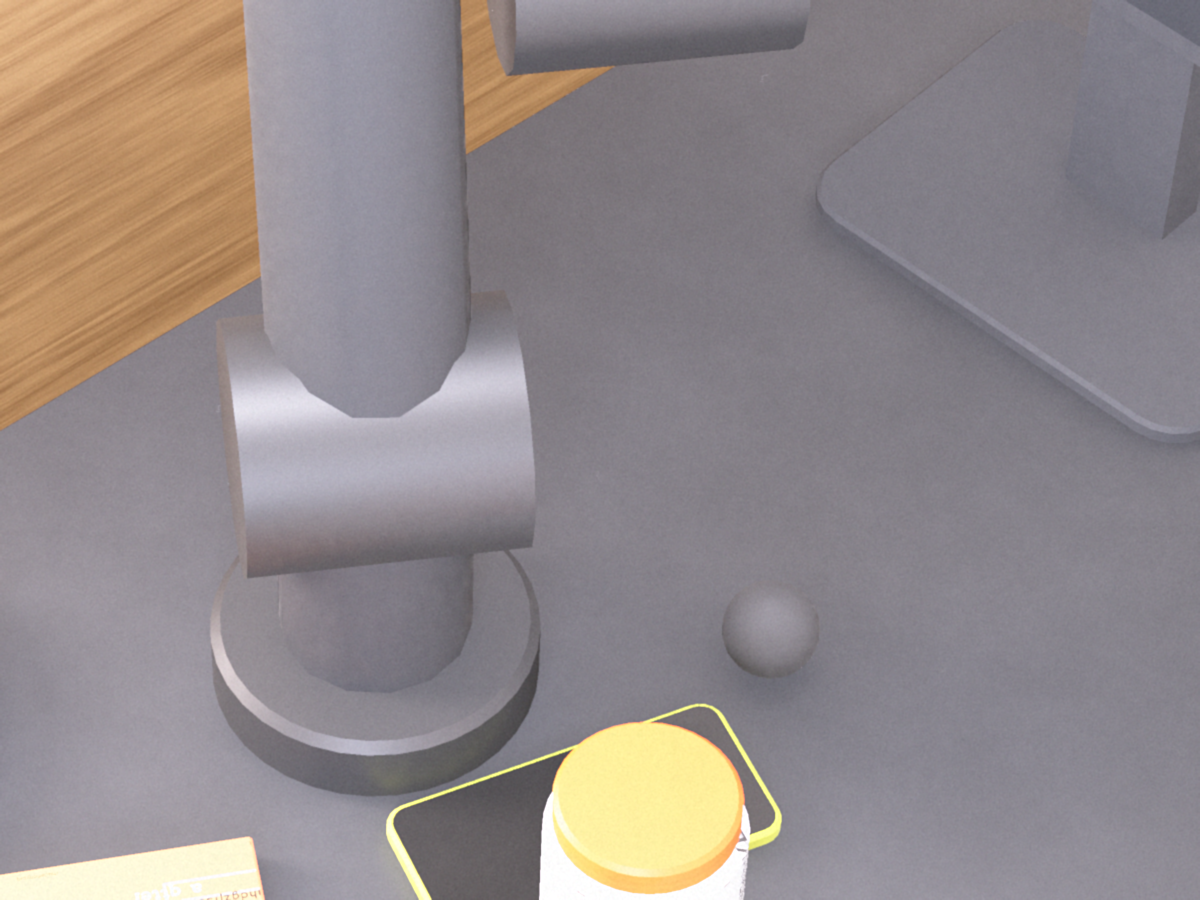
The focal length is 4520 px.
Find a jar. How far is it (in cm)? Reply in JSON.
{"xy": [645, 819], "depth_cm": 162.5}
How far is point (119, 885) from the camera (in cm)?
174.9
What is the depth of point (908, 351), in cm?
196.2
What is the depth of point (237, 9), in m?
2.29
